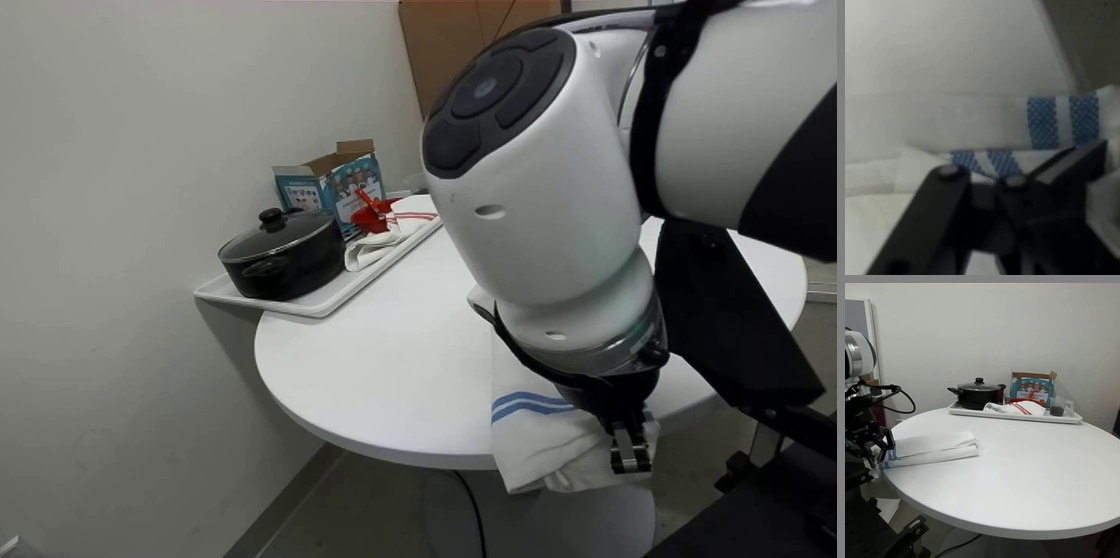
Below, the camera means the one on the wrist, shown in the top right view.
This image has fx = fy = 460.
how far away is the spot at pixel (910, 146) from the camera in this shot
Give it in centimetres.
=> 19.7 centimetres
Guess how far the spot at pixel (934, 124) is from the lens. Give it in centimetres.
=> 18.9 centimetres
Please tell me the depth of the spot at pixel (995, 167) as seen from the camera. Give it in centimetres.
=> 17.8 centimetres
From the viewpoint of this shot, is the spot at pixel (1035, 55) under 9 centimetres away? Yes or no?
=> no
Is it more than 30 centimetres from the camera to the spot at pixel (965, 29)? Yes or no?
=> no
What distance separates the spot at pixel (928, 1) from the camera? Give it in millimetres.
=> 182 millimetres
